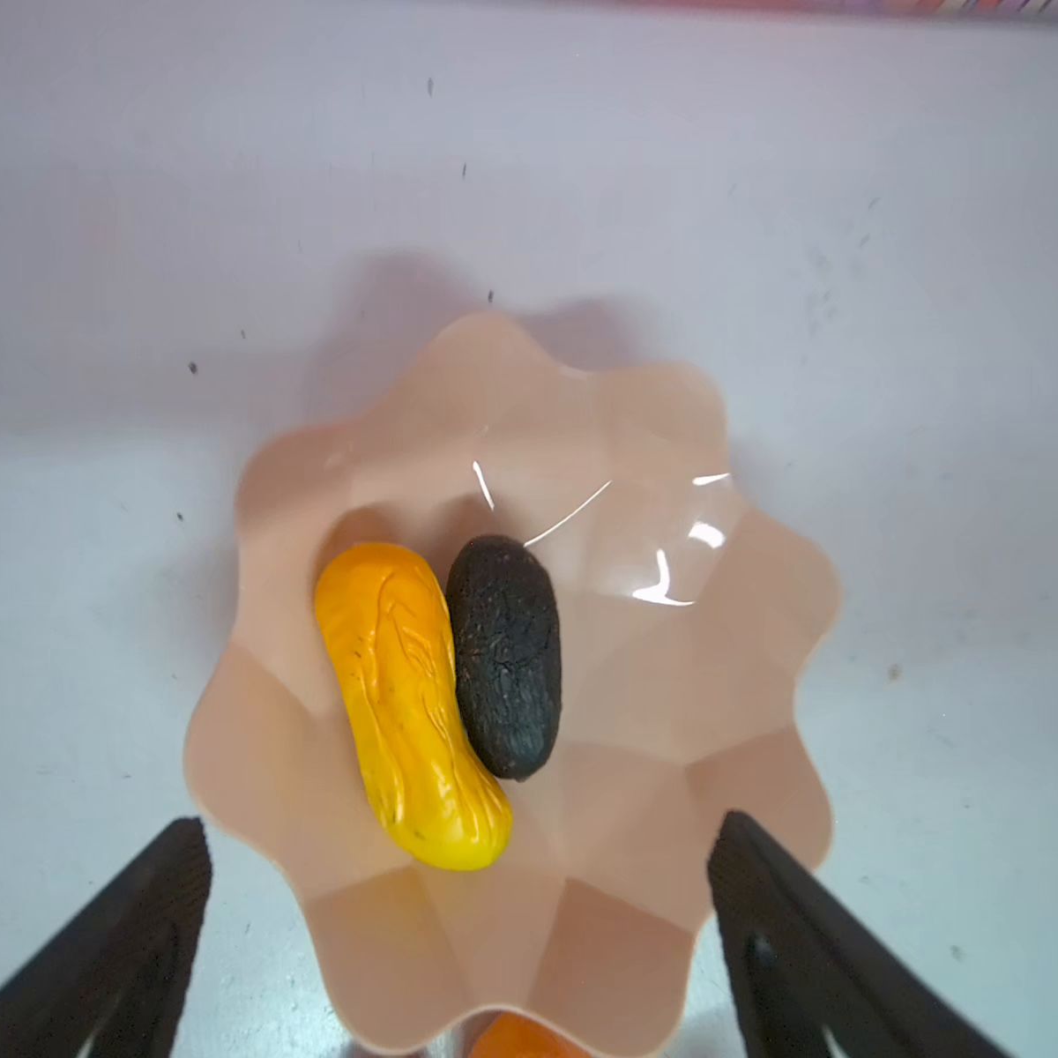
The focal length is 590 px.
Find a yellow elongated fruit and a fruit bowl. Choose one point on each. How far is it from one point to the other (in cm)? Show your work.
Yellow elongated fruit: pixel (436, 799), depth ≈ 21.0 cm
Fruit bowl: pixel (518, 446), depth ≈ 26.3 cm
Offset across the image ≈ 12.8 cm
Depth offset = 26.3 - 21.0 = 5.3 cm
Straight-line distance = √(offset across the image² + depth offset²) = √(12.8² + 5.3²) = 13.9 cm
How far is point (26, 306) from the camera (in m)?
0.261
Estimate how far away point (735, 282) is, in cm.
33.8
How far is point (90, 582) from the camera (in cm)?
25.0
